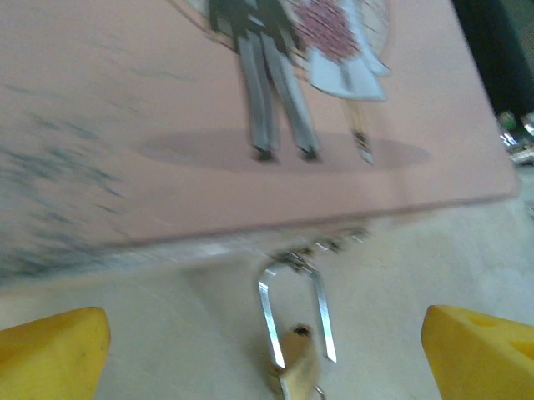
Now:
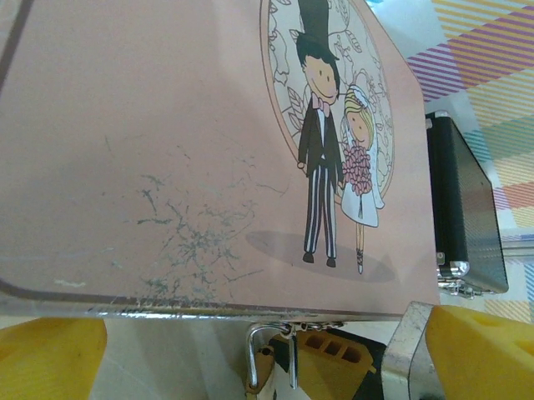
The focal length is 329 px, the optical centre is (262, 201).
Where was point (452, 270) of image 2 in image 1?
[529, 128]
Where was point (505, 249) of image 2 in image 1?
out of view
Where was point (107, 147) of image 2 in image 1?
out of view
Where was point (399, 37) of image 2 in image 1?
out of view
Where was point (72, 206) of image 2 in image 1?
out of view
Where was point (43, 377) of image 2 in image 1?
on the gripper
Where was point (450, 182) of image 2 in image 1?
[500, 24]
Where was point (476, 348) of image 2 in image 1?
on the gripper
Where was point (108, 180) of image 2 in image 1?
out of view
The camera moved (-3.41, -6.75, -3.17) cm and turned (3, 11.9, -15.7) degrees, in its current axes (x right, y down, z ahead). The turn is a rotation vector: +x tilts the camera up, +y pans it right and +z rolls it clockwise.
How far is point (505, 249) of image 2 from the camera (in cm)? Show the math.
Match in image 1: out of view, so can't triangulate
Estimated depth ≈ 78.0 cm
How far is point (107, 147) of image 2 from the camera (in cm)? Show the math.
Match in image 1: out of view, so can't triangulate
Estimated depth ≈ 6.8 cm
